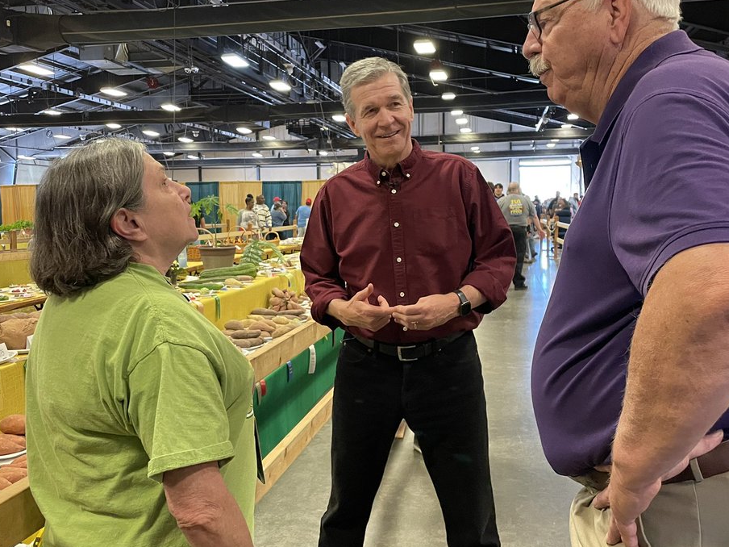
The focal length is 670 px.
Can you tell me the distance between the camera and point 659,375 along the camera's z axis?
83 cm

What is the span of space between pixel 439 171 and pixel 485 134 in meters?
20.2

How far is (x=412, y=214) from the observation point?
7.03 feet

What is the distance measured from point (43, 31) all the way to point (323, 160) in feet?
67.6

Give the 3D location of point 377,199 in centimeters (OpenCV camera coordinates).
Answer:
(4, -24, 219)

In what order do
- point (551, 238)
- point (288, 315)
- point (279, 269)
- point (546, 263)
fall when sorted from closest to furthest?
1. point (288, 315)
2. point (279, 269)
3. point (546, 263)
4. point (551, 238)

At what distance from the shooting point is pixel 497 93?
15.4 meters

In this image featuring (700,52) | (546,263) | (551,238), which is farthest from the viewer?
(551,238)

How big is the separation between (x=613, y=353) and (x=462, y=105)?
15079 mm

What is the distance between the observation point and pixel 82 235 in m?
1.13

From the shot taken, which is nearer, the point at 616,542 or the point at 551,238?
the point at 616,542

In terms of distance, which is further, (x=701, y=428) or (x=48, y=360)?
(x=48, y=360)

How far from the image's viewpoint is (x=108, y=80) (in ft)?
52.2

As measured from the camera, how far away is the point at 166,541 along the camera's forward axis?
44.3 inches

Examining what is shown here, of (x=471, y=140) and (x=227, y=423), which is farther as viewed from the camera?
(x=471, y=140)

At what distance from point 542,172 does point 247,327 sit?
86.0 ft

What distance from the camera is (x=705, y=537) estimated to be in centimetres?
101

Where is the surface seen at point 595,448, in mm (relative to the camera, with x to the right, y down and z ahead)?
(370, 281, 1088)

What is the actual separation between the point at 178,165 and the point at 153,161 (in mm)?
30647

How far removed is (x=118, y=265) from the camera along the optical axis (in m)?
1.14

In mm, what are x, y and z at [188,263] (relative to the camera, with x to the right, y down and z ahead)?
(-1783, -103, 6706)

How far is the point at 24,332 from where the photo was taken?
283 centimetres

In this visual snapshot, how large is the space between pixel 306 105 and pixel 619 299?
15.6 m
